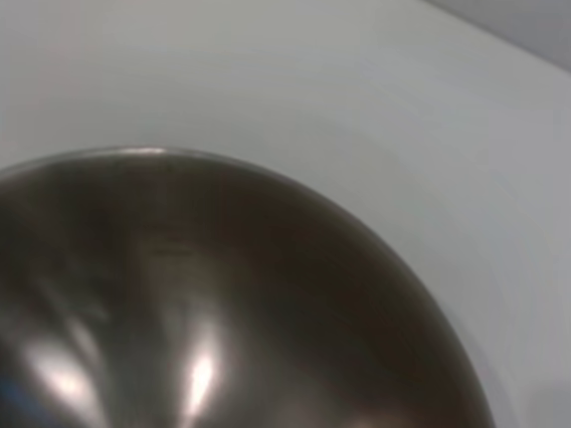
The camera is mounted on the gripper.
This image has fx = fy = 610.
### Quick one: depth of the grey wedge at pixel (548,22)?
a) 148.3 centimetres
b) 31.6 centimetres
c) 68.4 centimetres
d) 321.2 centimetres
b

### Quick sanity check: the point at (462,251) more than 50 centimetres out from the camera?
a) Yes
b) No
b

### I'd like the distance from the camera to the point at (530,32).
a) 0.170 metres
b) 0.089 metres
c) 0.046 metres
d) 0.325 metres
d

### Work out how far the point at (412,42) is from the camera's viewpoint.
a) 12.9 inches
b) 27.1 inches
a

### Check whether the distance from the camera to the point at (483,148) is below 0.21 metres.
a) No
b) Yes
a

